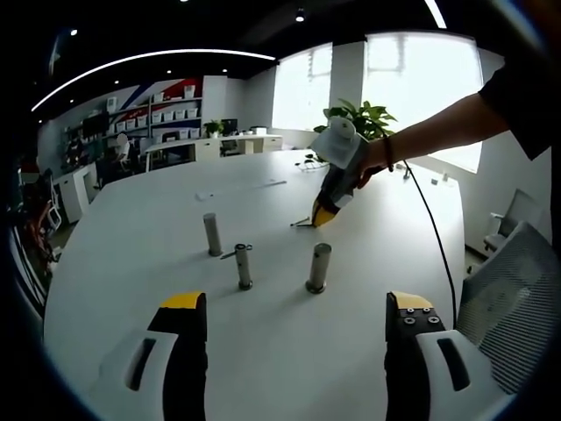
* **measured depth of the spot at (261, 346):** 15 centimeters.
* **measured depth of the spot at (372, 70):** 196 centimeters.
* **measured depth of the spot at (188, 208):** 40 centimeters.
* **measured depth of the spot at (294, 207):** 44 centimeters.
* **measured depth of the spot at (183, 108):** 375 centimeters.
* **measured depth of the spot at (159, 212):** 37 centimeters.
